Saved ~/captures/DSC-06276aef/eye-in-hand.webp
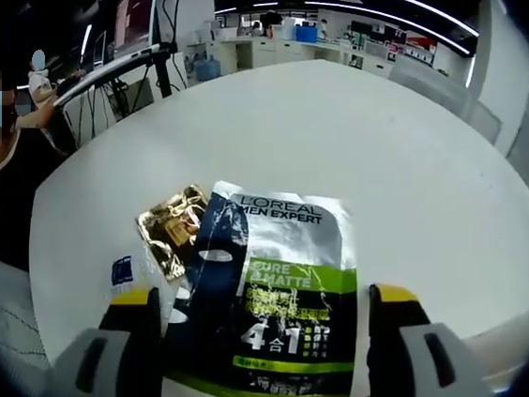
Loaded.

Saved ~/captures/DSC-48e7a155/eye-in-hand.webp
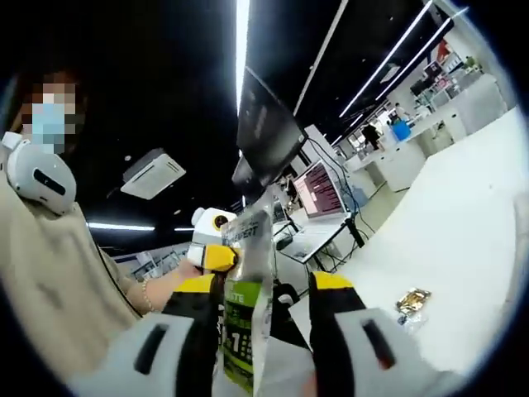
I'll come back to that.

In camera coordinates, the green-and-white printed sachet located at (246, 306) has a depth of 4 inches.
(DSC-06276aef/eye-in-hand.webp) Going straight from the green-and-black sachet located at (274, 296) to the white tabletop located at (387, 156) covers 9 inches.
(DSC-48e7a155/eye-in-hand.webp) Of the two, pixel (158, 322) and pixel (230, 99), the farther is pixel (230, 99).
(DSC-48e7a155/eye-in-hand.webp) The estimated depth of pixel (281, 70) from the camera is 88 inches.
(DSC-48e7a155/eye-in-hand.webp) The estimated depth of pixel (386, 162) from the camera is 92 inches.
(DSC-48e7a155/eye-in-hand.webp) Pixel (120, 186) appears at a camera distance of 82 inches.
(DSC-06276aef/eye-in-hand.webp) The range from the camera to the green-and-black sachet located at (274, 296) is 4 inches.
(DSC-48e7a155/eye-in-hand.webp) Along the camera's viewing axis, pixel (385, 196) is 105 inches out.
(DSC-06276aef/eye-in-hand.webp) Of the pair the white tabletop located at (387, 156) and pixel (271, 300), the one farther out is the white tabletop located at (387, 156).
